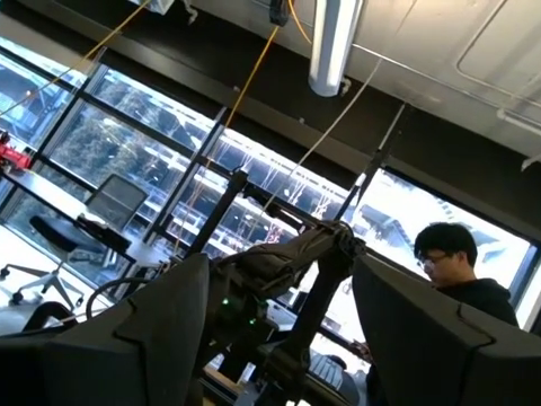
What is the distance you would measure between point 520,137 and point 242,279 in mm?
3488

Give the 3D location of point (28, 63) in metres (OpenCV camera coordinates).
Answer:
(-2.725, -1.569, 3.911)

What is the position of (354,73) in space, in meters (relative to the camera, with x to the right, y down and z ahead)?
(0.786, -1.221, 3.523)

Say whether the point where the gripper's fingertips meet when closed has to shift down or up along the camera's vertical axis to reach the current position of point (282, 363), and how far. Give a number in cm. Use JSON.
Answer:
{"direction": "down", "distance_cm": 29.3}

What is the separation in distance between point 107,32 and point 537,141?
420.2 cm

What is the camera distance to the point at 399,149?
343.9 centimetres

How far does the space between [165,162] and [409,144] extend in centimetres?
235.7

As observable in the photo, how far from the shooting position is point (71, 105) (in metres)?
3.797

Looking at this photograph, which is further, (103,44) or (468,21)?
(103,44)

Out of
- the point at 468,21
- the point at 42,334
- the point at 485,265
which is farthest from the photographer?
the point at 485,265

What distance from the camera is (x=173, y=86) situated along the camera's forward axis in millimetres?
3796

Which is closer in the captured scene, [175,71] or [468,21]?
[468,21]

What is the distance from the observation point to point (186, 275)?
0.087m

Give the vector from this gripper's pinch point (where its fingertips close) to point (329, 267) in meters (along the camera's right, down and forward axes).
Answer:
(0.109, 0.104, 0.597)

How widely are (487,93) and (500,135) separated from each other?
1.722 feet

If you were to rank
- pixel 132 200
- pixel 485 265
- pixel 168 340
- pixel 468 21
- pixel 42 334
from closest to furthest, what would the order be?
pixel 168 340 → pixel 42 334 → pixel 468 21 → pixel 132 200 → pixel 485 265

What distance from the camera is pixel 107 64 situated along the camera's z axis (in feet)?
12.697

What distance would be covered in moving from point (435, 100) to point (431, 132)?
29.5cm

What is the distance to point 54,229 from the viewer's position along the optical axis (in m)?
2.636

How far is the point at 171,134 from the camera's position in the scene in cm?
369.7

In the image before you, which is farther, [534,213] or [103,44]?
[103,44]

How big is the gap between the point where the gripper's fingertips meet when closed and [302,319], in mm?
647

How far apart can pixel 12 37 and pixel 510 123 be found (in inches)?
201.61

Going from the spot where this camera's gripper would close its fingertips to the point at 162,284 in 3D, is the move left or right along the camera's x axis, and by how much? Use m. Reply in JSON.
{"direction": "left", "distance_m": 0.027}

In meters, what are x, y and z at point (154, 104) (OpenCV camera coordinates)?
(-1.220, -1.036, 3.768)

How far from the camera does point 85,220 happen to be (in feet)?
6.694

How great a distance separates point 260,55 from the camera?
3.657 metres
